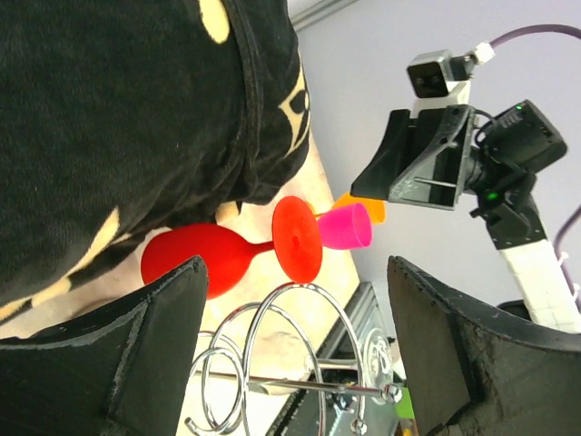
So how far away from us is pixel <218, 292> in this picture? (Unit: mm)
333 mm
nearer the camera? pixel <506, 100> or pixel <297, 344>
Pixel <297, 344>
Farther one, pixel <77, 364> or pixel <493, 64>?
Pixel <493, 64>
